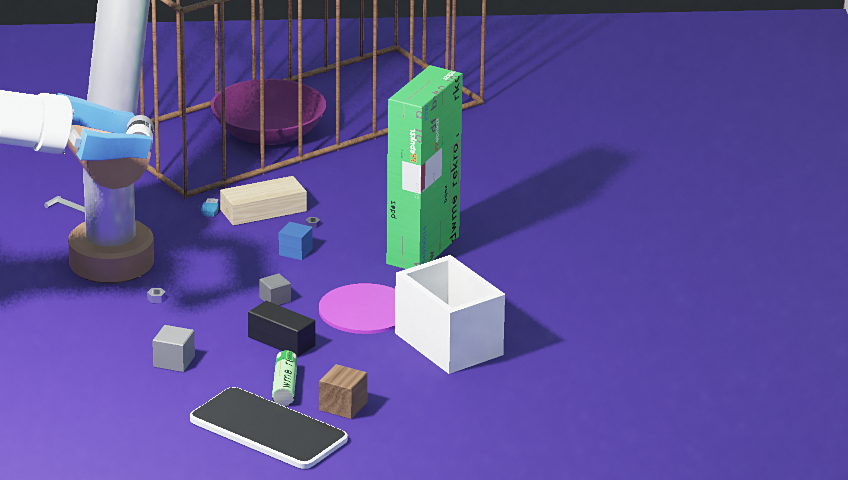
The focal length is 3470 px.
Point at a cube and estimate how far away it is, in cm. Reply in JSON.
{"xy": [295, 240], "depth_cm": 355.7}
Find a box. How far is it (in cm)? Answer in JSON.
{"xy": [424, 167], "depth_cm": 349.3}
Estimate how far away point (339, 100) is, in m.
3.75
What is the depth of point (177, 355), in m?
3.36
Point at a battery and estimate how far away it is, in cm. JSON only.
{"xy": [285, 378], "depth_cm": 332.1}
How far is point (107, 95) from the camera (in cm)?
343.4
